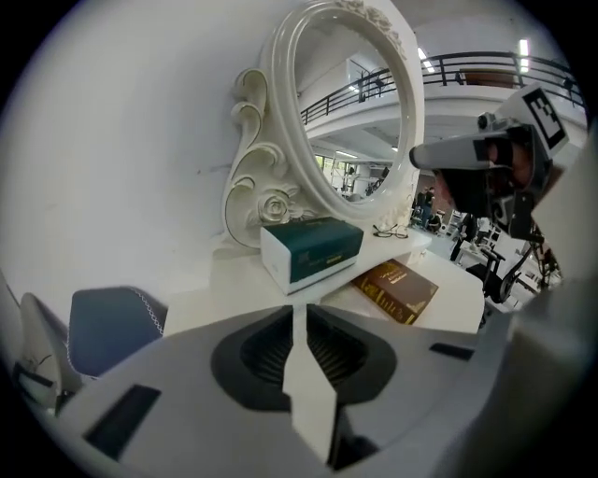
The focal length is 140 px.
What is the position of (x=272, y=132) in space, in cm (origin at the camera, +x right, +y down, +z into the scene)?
(-4.1, -16.8, 19.1)

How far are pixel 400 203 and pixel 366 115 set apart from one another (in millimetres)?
3530

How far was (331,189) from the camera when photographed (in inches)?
11.18

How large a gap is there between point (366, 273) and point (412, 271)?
0.156 metres

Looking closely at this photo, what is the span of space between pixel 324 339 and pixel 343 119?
4350 millimetres

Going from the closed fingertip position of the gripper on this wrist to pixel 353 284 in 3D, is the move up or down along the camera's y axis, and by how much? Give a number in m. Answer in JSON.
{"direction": "down", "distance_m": 0.071}

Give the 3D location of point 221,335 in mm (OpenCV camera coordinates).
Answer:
(-40, 52, 60)

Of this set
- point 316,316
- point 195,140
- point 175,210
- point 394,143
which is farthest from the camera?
point 394,143

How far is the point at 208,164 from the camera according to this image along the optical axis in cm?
19.9

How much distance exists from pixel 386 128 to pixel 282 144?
157.03 inches

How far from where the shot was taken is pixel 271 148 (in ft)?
0.665

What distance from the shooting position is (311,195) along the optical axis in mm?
271

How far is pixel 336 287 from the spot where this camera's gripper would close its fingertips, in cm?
13.3

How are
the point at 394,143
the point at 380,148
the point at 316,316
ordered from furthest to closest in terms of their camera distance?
1. the point at 380,148
2. the point at 394,143
3. the point at 316,316

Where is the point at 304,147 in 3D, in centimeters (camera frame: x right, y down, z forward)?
(1.0, -15.7, 21.8)

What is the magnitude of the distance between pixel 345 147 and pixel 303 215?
15.192 ft

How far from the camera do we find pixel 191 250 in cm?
24.5

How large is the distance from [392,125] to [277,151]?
3.818 metres

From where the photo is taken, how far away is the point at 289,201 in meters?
0.256

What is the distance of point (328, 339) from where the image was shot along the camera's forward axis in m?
0.075

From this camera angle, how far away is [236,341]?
5.7 cm

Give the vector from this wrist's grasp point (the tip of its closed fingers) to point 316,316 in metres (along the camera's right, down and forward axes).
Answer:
(0.004, 0.000, -0.022)

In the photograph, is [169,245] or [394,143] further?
[394,143]

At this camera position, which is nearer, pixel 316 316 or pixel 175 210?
pixel 316 316

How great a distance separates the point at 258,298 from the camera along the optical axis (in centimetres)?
18.6

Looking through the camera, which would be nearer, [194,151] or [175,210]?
[194,151]

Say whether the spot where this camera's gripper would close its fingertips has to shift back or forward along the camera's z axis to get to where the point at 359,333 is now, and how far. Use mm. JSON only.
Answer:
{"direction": "back", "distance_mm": 50}
